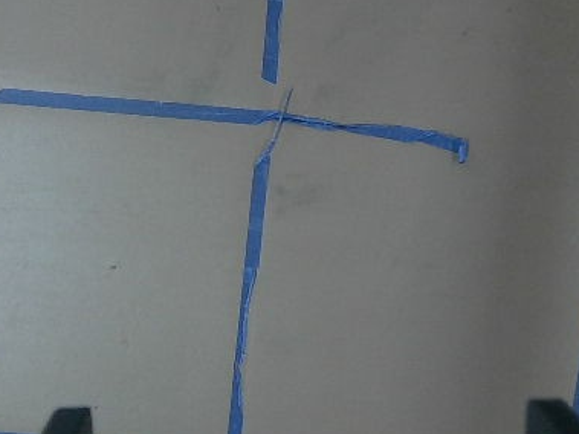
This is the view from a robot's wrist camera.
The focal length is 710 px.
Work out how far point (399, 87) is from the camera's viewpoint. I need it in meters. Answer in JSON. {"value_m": 0.462}
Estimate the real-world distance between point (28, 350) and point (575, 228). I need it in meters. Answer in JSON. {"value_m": 0.377}
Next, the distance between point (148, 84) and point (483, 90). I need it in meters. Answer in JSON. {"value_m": 0.218}
